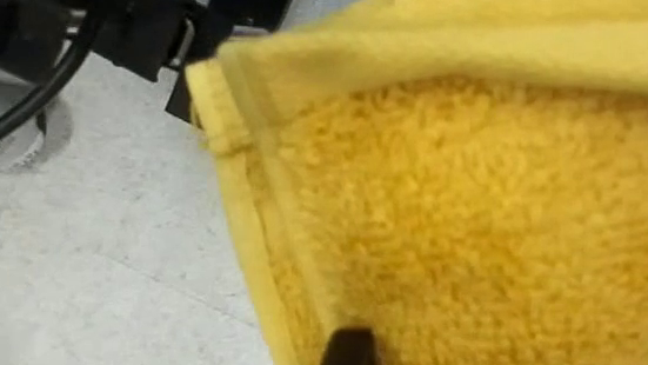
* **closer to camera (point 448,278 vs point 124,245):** Point 448,278
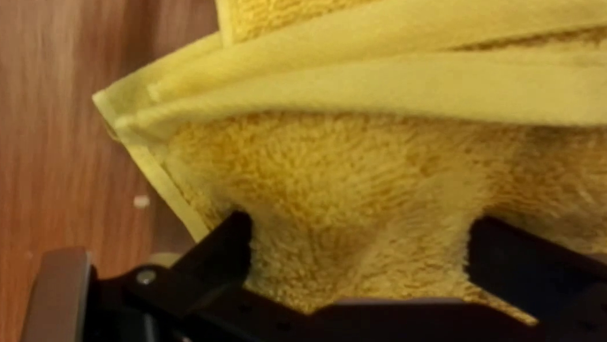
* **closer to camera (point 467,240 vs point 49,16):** Point 49,16
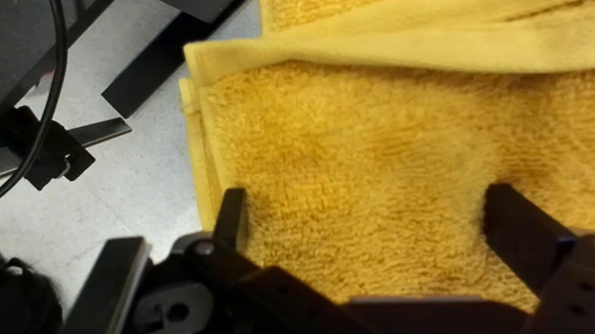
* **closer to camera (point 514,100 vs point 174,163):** Point 514,100
